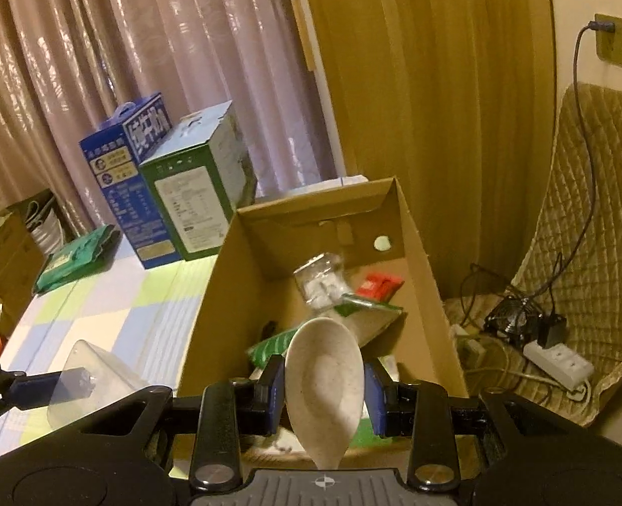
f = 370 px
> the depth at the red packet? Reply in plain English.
It's roughly 47.1 centimeters from the lens.
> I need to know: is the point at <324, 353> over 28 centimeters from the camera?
No
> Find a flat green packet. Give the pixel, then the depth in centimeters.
<73, 255>, 70.7 centimeters
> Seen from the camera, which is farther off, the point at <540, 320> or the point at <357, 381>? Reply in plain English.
I think the point at <540, 320>.
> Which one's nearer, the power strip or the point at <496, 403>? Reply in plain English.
That's the point at <496, 403>.
